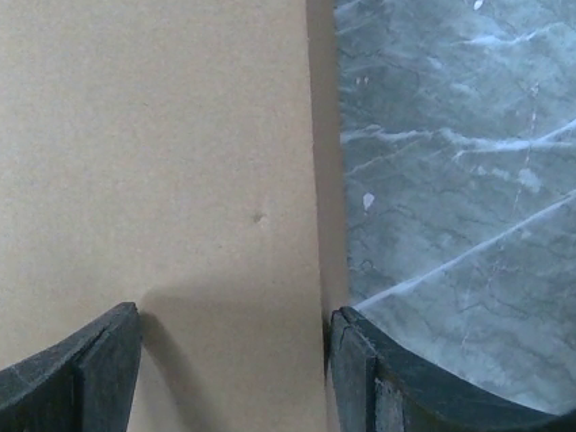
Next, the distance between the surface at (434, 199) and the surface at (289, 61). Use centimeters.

8.1

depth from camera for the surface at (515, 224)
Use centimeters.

18.8

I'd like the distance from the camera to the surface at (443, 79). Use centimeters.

19.1

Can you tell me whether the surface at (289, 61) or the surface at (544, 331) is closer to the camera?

surface at (289, 61)

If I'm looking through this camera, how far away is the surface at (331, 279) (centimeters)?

16.1

